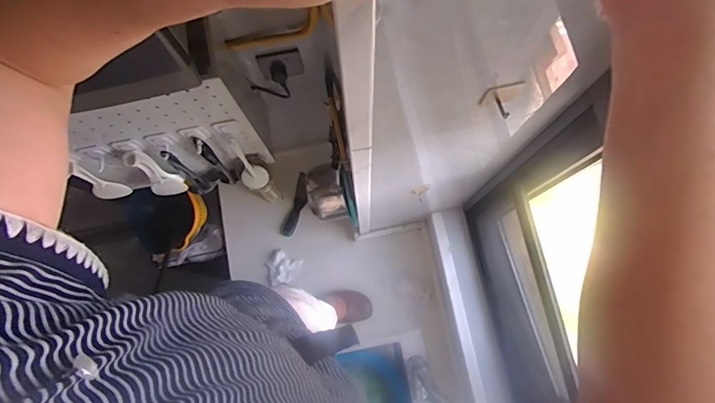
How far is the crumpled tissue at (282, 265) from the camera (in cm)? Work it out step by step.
Edges: (286, 253), (270, 285)
True size ≈ 10.9 cm
Size in the image = √((286 − 270)² + (285 − 253)²) = 36 px
Focal length ≈ 430 px
Distance from the camera = focal length × true size / size in the image = 430 × 10.9 / 36 = 130.2 cm
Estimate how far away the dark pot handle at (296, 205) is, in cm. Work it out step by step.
Edges: (306, 174), (284, 236)
True size ≈ 20.8 cm
Size in the image = √((306 − 284)² + (236 − 174)²) = 66 px
Distance from the camera = focal length × true size / size in the image = 430 × 20.8 / 66 = 135.5 cm
